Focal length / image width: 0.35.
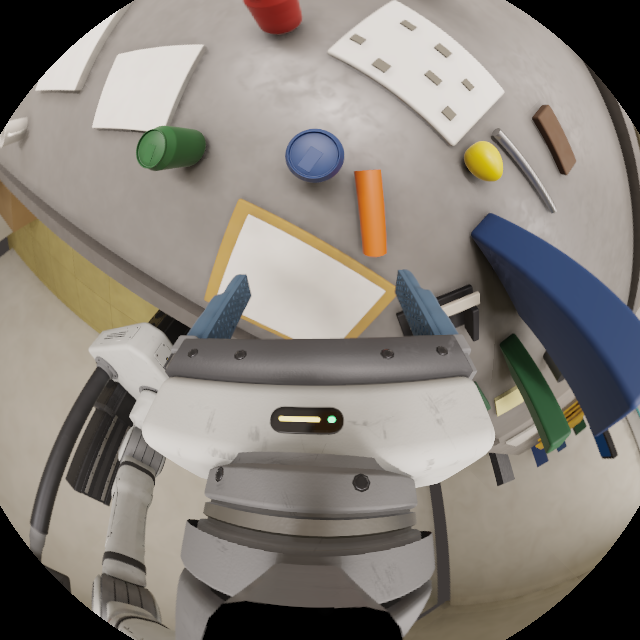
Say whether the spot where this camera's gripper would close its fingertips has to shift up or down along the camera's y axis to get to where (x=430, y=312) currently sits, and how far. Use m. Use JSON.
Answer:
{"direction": "down", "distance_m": 0.024}

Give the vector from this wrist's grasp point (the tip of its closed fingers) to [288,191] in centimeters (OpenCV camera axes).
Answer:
(-4.6, -15.3, 11.5)

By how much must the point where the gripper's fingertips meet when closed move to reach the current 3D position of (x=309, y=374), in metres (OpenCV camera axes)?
(-0.004, 0.045, -0.095)

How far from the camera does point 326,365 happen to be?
69 millimetres

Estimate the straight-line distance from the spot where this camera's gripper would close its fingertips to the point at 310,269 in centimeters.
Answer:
18.7

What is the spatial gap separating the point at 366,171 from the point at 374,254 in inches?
4.54

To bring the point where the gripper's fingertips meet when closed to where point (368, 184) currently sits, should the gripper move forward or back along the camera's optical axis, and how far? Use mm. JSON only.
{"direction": "forward", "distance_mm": 75}

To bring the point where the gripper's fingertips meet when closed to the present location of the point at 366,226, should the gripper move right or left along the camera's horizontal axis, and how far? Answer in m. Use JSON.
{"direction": "right", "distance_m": 0.061}

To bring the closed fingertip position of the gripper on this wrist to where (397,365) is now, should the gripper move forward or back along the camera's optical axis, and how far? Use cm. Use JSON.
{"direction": "back", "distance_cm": 9.4}

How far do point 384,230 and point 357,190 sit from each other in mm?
66

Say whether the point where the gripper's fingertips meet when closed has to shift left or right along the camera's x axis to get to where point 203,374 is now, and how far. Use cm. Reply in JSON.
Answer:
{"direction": "left", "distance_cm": 4.1}

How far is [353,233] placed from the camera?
12.31 inches

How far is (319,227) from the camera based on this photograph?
1.015 ft

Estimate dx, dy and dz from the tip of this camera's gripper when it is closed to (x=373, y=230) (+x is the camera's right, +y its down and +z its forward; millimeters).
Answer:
(70, -91, 113)

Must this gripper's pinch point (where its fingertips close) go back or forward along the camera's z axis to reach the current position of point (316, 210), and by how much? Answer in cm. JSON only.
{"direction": "forward", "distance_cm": 13.2}

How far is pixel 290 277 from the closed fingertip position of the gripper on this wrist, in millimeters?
199

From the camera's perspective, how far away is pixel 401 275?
0.145 metres

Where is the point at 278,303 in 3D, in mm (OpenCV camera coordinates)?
(-72, -29, 383)

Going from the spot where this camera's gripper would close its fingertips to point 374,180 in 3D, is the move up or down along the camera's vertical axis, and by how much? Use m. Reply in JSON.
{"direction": "up", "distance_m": 0.145}

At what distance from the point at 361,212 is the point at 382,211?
0.028 metres
